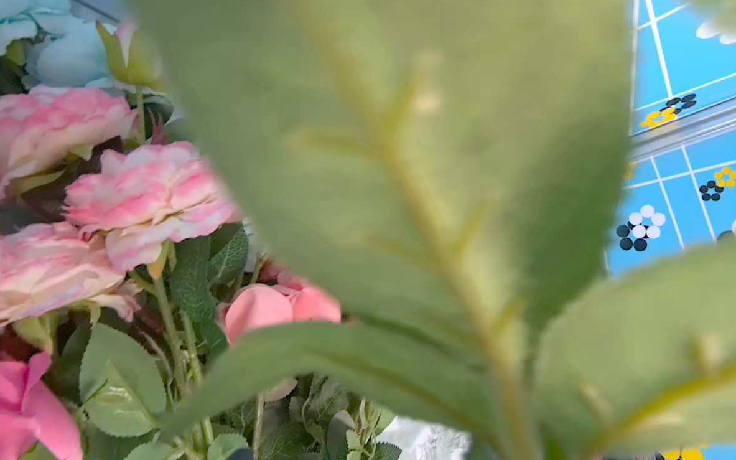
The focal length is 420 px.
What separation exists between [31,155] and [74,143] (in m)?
0.018

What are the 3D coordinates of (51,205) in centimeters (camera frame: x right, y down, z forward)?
(-16.0, -1.2, 23.7)

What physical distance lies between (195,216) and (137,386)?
0.273 feet

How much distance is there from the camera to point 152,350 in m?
0.240

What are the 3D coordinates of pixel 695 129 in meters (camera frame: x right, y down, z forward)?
(0.532, -0.152, 0.617)

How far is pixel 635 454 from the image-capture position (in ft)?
0.238

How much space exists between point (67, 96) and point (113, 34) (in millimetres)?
50

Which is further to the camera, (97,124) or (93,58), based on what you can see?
(93,58)

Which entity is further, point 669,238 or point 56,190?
point 669,238

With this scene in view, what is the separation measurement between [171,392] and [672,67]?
635 millimetres

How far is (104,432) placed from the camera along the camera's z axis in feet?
0.703

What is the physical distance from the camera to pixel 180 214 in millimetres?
219

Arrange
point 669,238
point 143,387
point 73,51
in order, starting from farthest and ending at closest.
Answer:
point 669,238 > point 73,51 > point 143,387

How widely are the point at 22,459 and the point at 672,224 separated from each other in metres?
0.793

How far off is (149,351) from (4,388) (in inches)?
2.56

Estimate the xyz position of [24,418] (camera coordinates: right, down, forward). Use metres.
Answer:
(-0.128, 0.067, 0.176)

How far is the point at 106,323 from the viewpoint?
0.226 metres

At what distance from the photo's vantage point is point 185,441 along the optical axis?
0.753ft

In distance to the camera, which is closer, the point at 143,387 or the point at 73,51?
the point at 143,387

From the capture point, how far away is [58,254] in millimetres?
204

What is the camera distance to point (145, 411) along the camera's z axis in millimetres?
221

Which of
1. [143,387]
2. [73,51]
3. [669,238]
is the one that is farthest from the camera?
[669,238]

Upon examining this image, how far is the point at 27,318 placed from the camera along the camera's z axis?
0.655 feet
